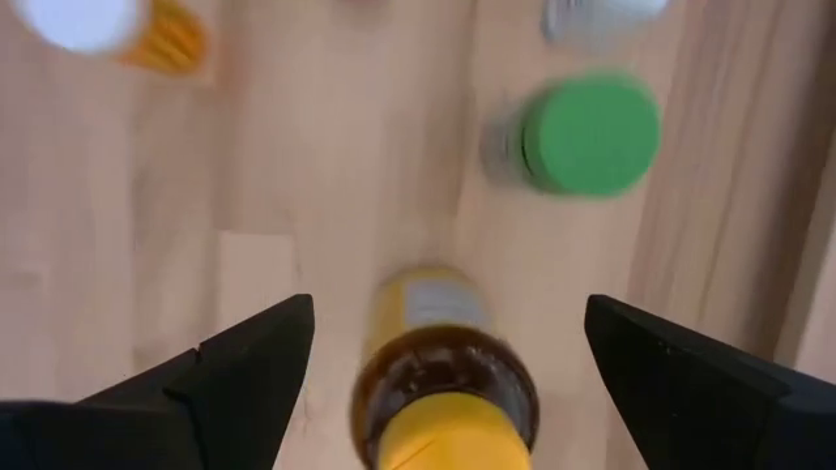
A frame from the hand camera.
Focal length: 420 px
(1) If the gripper had to move its fingertip point to the white bottle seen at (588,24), what x, y, z displacement in mm along the camera axes (x right, y down, z forward) would that be?
Solution: (84, -134, 119)
